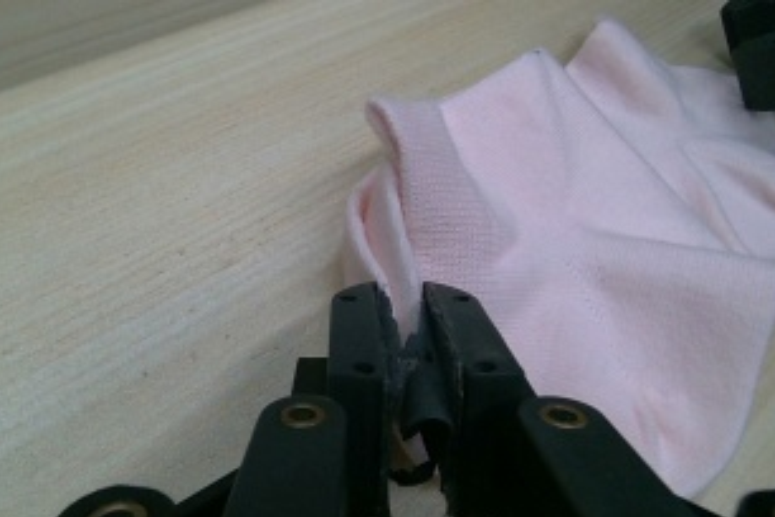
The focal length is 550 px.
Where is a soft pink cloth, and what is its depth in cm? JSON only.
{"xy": [586, 191], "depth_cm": 12.4}
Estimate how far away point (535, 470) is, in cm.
6.2
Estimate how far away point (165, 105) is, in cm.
13.9
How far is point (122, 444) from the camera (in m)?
0.10
